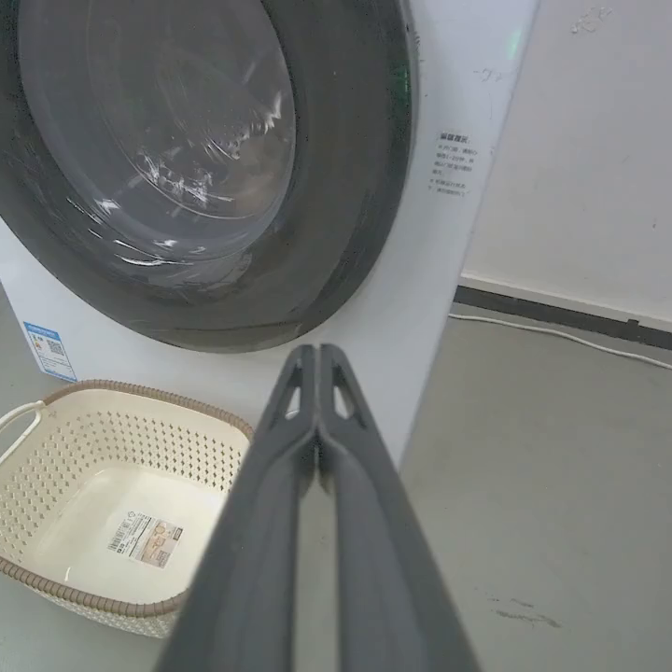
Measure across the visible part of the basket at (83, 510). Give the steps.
Real span ≈ 25.6 cm
Edges: (47, 598), (136, 386)
Apparent span = √((136 - 47)² + (598 - 386)²) = 230 px
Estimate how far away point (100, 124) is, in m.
0.48
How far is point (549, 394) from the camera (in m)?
0.83
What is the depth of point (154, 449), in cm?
63.9
